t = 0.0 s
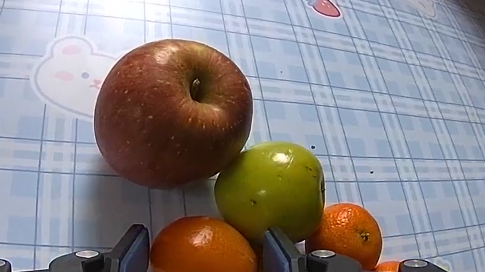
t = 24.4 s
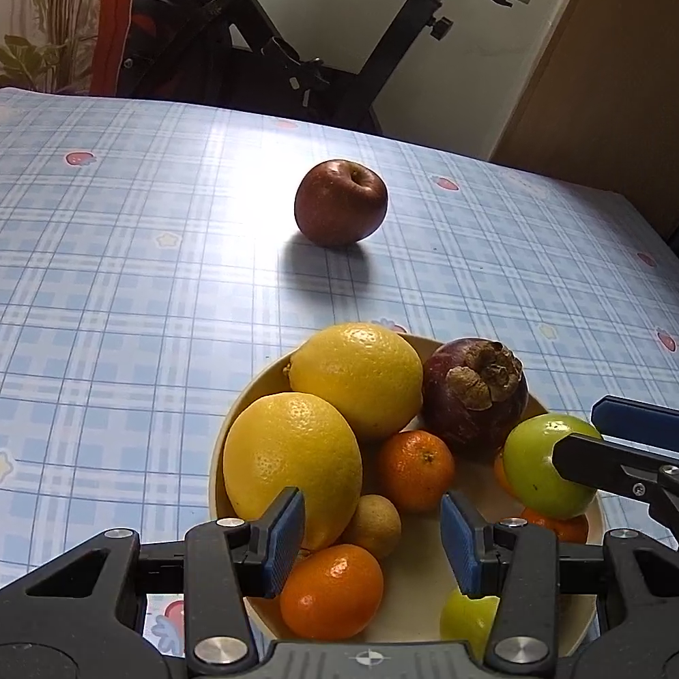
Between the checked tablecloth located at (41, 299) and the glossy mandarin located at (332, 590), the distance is 23.6 centimetres.
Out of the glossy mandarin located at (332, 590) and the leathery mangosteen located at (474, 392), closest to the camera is the glossy mandarin.
